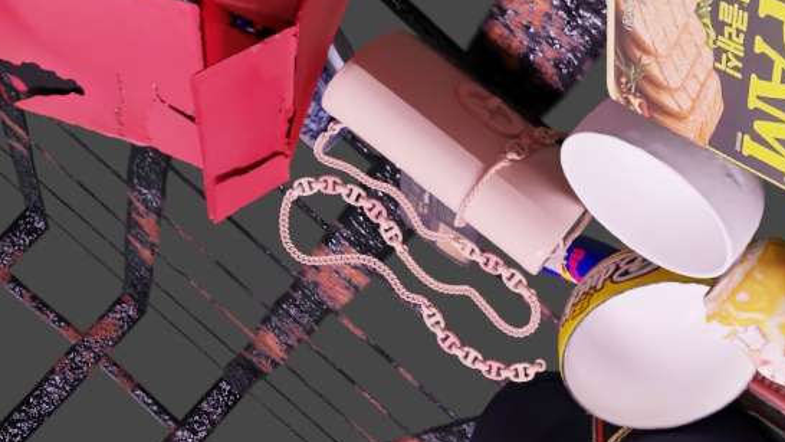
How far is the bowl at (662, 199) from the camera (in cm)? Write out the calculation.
Endpoints: (564, 139), (751, 240)
Real span ≈ 10.7 cm
Span in pixels = √((751 − 564)² + (240 − 139)²) = 213 px
Focal length ≈ 1320 px
Depth = focal length × real span / span in pixels = 1320 × 10.7 / 213 = 66.3 cm
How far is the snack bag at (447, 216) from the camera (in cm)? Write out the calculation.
Endpoints: (401, 173), (480, 244)
Real span ≈ 7.8 cm
Span in pixels = √((480 − 401)² + (244 − 173)²) = 106 px
Depth = focal length × real span / span in pixels = 1320 × 7.8 / 106 = 97.1 cm
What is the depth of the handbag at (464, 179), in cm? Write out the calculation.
Endpoints: (322, 106), (571, 259)
Real span ≈ 17.1 cm
Span in pixels = √((571 − 322)² + (259 − 106)²) = 292 px
Depth = focal length × real span / span in pixels = 1320 × 17.1 / 292 = 77.3 cm
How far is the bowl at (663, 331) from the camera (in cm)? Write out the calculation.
Endpoints: (558, 369), (754, 369)
Real span ≈ 11.6 cm
Span in pixels = 754 − 558 = 196 px
Depth = focal length × real span / span in pixels = 1320 × 11.6 / 196 = 78.1 cm
